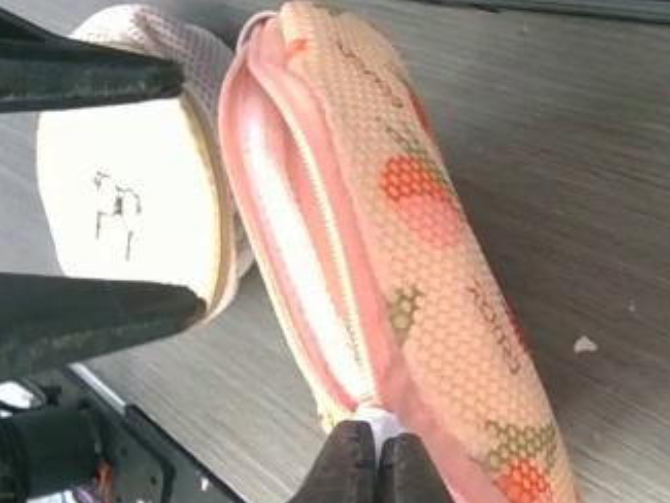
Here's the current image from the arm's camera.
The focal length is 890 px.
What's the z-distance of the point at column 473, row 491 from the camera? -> 0.155 m.
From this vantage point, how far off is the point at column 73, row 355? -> 0.171 m.
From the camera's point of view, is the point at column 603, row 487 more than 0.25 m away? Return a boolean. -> True
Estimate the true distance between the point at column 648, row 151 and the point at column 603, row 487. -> 0.136 m.
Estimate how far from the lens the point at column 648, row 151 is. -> 0.331 m.
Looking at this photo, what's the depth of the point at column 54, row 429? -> 0.642 m.
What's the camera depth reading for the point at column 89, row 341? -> 0.171 m.
